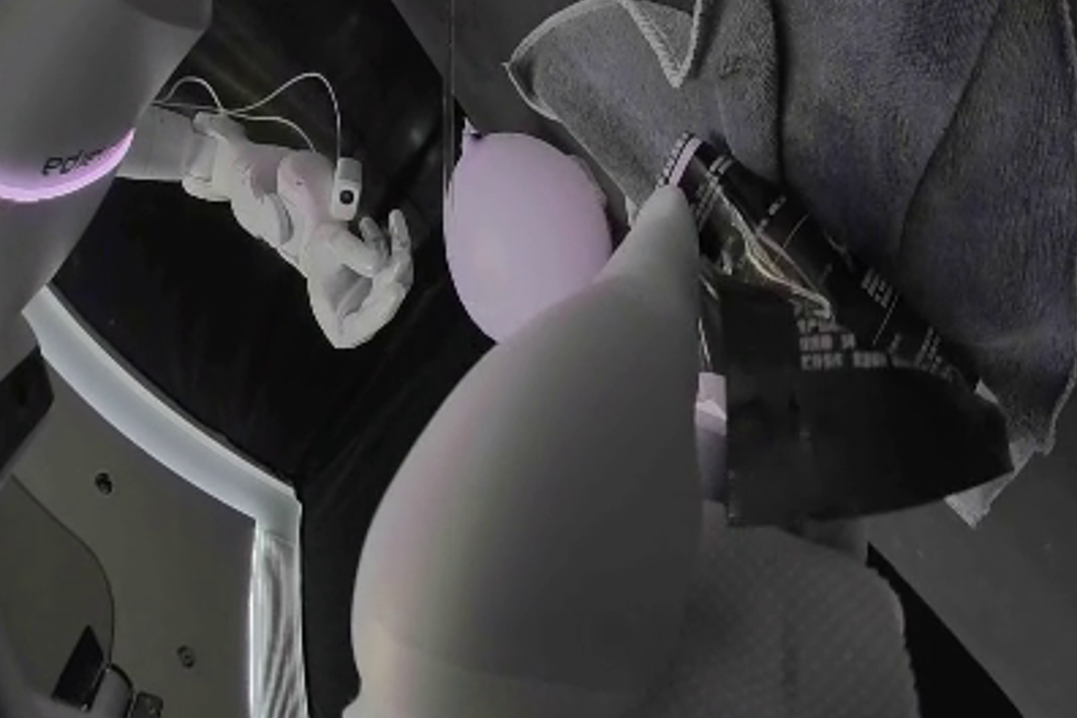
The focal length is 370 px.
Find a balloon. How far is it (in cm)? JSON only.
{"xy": [526, 218], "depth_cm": 29.9}
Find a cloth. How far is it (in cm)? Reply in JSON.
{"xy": [879, 28], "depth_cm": 6.8}
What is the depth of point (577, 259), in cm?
31.9
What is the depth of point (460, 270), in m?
0.324
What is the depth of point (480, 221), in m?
0.299
